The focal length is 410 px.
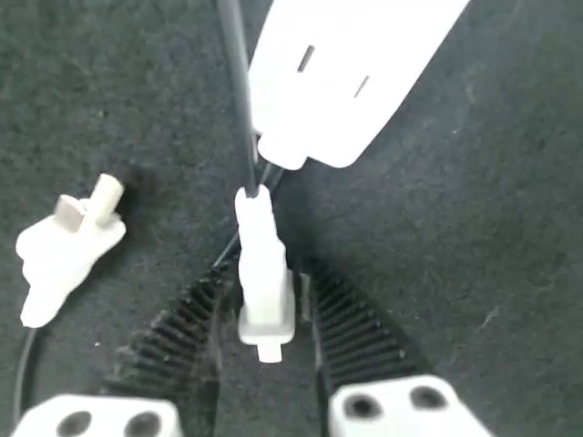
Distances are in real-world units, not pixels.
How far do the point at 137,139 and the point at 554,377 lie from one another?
146 mm

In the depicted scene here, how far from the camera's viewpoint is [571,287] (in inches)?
4.66

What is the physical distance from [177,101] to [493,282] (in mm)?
98

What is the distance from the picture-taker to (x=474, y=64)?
0.09 meters

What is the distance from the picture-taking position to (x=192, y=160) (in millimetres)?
105

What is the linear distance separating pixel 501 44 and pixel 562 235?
5.5 cm

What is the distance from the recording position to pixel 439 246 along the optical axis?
113mm

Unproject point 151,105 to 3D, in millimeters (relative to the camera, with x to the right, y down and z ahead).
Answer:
(-32, -25, 98)

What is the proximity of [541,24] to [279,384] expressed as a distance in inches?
4.82

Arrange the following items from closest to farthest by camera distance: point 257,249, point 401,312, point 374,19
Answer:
point 374,19 → point 257,249 → point 401,312

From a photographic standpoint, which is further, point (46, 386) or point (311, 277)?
point (46, 386)

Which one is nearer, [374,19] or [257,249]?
[374,19]

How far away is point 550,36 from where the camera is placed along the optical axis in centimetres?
9.0

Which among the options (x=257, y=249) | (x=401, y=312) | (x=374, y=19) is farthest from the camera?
(x=401, y=312)

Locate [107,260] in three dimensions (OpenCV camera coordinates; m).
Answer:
(-0.050, 0.014, 0.117)

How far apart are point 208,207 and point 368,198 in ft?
0.14

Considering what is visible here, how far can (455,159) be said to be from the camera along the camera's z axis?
102 millimetres

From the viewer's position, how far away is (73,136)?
10.3 cm

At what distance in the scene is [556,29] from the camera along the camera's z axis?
8.9cm

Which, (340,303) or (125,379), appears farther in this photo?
(340,303)

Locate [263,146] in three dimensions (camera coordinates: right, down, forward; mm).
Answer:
(-5, -15, 96)

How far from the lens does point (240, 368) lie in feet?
0.44
